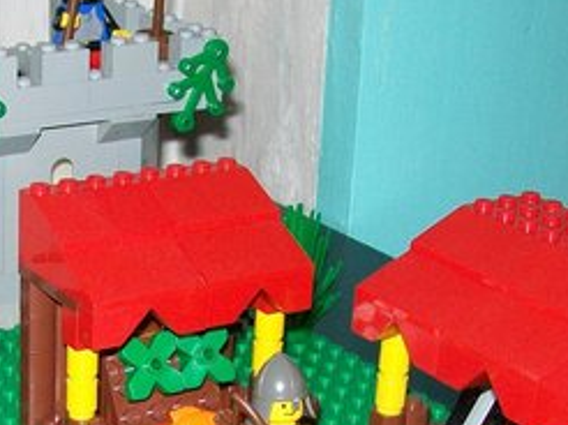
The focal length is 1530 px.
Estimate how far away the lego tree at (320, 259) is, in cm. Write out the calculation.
Edge pixels: (300, 203), (317, 329)
Real span ≈ 3.9 cm
Span in the image = √((317 - 300)² + (329 - 203)²) = 127 px
Depth = focal length · real span / span in the image = 1530 · 3.9 / 127 = 47.0 cm
